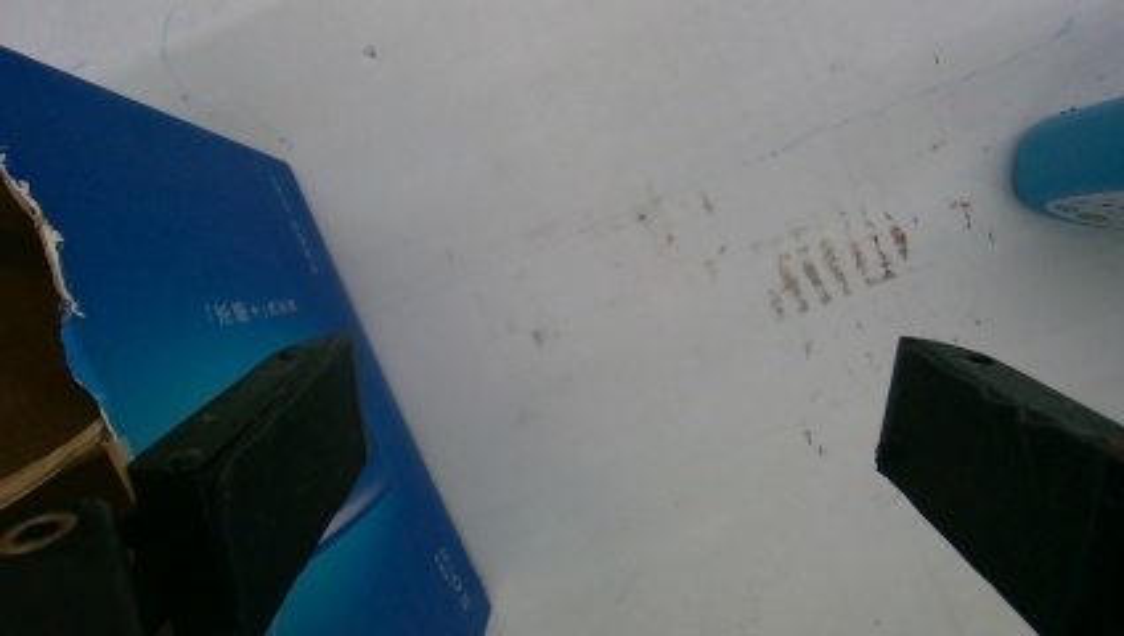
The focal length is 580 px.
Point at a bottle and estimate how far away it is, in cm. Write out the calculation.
Location: (1074, 165)
Endpoints: (1067, 109), (1067, 218)
Span in the image = 218 - 109 = 109 px
Actual span ≈ 4.7 cm
Distance = focal length * actual span / span in the image = 580 * 4.7 / 109 = 25.0 cm
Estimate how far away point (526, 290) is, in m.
0.28
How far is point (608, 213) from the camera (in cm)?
27.7
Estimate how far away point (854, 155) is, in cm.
27.2
